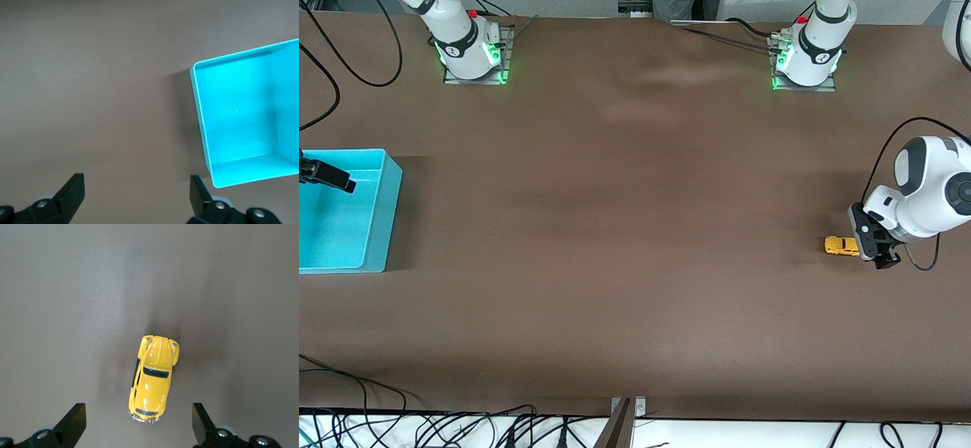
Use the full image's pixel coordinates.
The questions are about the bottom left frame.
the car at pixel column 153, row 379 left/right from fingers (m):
0.013 to the right
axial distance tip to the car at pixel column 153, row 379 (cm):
3.7
